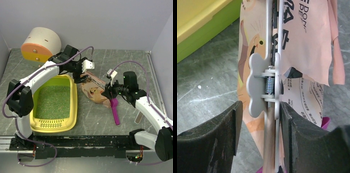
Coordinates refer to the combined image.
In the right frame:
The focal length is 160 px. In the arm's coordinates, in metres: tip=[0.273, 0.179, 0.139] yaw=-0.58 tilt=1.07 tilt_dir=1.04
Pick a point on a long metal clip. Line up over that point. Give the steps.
Long metal clip: at (270, 83)
Spot straight below the gripper: (261, 105)
Error right in the picture ≈ 0.010 m
Error up in the picture ≈ 0.017 m
Picture right, in the arm's axes = (cos(yaw), sin(yaw)) = (cos(-0.58), sin(-0.58)) = (0.836, -0.548)
Picture up, in the arm's axes = (-sin(yaw), cos(yaw)) = (0.548, 0.836)
Move = error right * picture right + error up * picture up = 0.010 * (0.836, -0.548) + 0.017 * (0.548, 0.836) = (0.018, 0.009) m
Target = tip + move = (0.273, 0.179) + (0.018, 0.009) = (0.291, 0.188) m
Distance to move = sqrt(0.018^2 + 0.009^2) = 0.02012 m
Lined up already (within 0.02 m)? 0.02012 >= 0.02, so no
